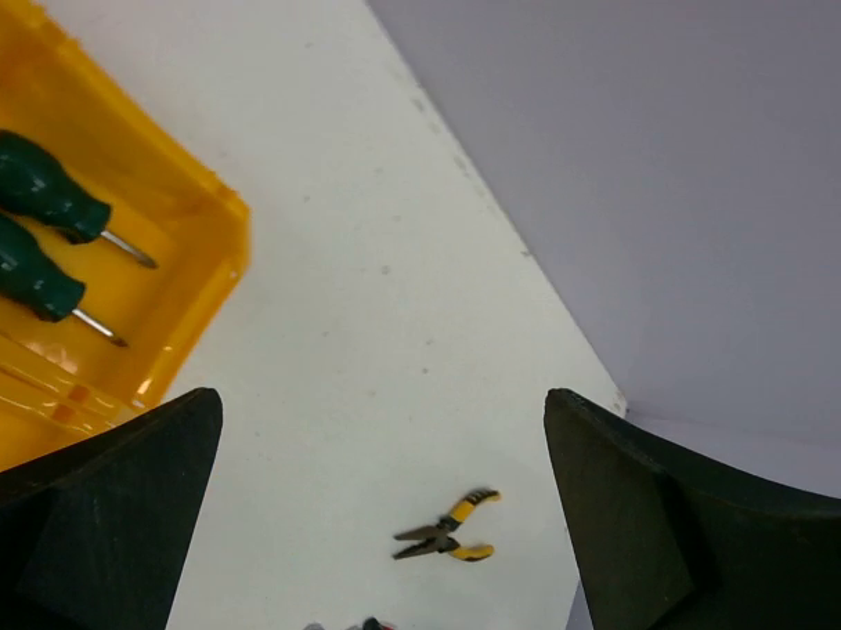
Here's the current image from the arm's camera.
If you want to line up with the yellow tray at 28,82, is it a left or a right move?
left

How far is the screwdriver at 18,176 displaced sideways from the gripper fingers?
left: 16 cm

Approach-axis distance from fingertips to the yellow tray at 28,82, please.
14 cm

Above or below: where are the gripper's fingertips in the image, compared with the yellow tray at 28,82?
below

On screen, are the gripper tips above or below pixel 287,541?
above

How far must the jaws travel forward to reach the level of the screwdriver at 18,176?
12 cm

